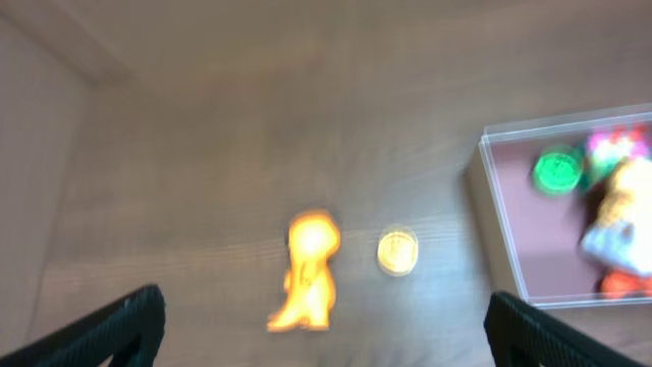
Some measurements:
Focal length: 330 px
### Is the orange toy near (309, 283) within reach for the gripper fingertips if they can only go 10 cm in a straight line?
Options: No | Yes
No

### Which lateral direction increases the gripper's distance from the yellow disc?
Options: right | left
left

